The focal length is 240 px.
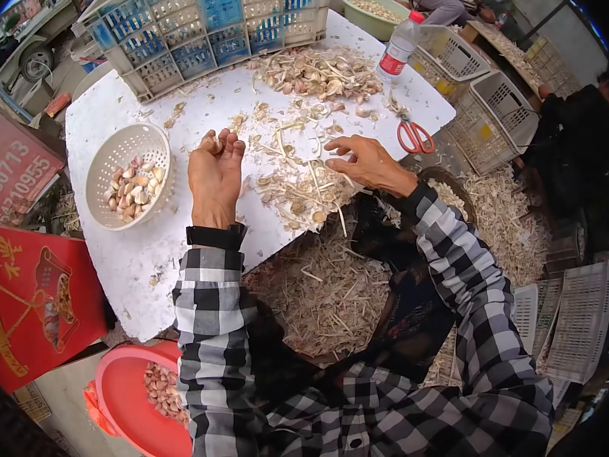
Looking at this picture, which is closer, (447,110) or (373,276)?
(447,110)

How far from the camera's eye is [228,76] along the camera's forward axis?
443 millimetres

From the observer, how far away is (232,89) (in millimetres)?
438

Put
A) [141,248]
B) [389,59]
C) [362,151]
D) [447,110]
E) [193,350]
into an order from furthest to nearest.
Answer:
[447,110] → [389,59] → [141,248] → [362,151] → [193,350]

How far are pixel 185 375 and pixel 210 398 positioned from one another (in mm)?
41

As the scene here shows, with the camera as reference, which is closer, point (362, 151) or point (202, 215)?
point (202, 215)

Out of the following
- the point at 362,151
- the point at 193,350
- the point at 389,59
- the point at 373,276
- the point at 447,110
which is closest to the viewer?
the point at 193,350

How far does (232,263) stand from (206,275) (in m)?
0.034

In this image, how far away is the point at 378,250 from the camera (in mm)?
554

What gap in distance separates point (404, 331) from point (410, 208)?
0.697 feet

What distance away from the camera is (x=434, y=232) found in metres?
0.276

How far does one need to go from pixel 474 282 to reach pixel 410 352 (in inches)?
7.25

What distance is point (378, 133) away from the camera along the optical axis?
465 millimetres

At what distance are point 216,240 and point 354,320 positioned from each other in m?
0.555

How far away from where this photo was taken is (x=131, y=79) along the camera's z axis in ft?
1.085

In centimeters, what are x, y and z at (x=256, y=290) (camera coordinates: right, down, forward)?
(-14.3, 18.5, 67.2)

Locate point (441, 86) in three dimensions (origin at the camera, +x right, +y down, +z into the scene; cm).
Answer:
(52.7, -52.4, 65.2)

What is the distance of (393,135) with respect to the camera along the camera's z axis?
1.541 ft

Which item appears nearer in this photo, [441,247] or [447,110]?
[441,247]

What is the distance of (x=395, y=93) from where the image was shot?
49.7 centimetres

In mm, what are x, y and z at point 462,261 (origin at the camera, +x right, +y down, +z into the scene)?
(211, 45, 258)

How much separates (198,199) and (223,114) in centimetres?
28.3

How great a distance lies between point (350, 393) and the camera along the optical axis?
0.338 metres
